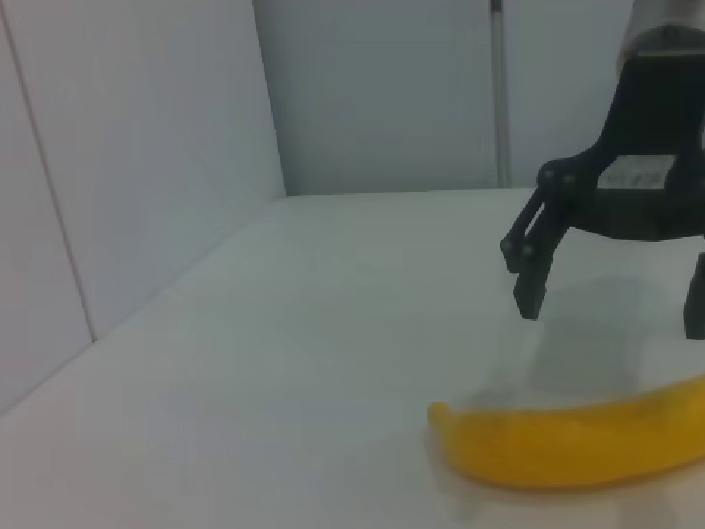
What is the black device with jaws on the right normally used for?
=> It is used by a robot to grasp and move objects.
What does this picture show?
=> A black robotic gripper is held above a yellow banana on a white surface.
what's the real distance the desk at pixel [254, 488] to the banana at pixel [606, 438]
Reply in plain English.
=> Straight line: 0.179 m.
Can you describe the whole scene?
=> A yellow banana lies on a plain white surface at the lower right, partly cut off by the edge of the photo. A black gripper hangs above it with its jaws open. Pale white and grey panels stand to the left and at the back, and the rest of the surface is empty.
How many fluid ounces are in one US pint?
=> There are 16 US fluid ounces in one US pint.
